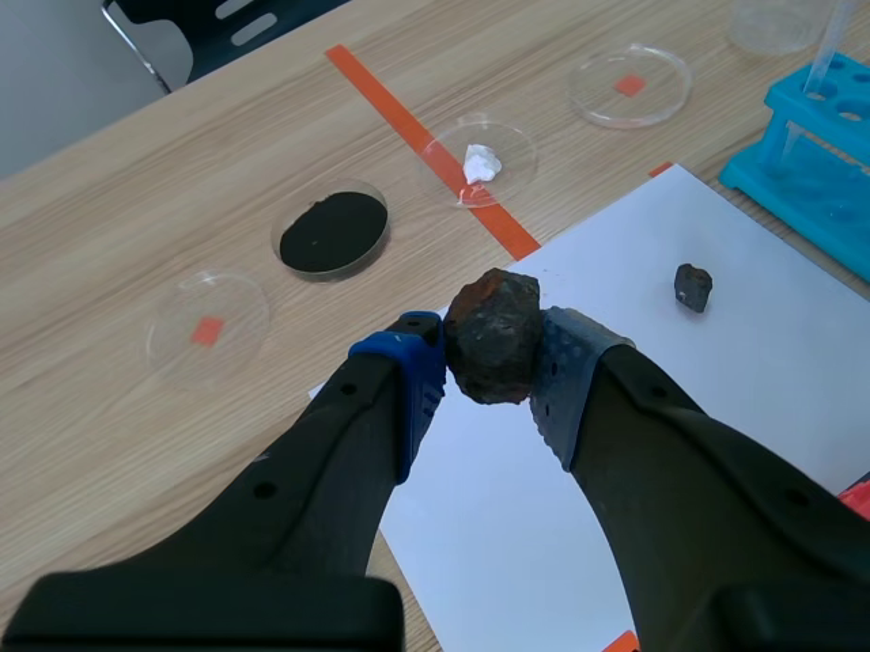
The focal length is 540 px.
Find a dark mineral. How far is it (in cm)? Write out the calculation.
Position in the image: (495, 323)
Opposite edges: (493, 269), (493, 404)
Apparent span = 404 - 269 = 135 px
Actual span: about 3.4 cm
Depth = focal length * actual span / apparent span = 540 * 3.4 / 135 = 13.6 cm
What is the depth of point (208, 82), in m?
0.524
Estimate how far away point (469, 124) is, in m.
0.428
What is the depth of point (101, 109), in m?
1.018
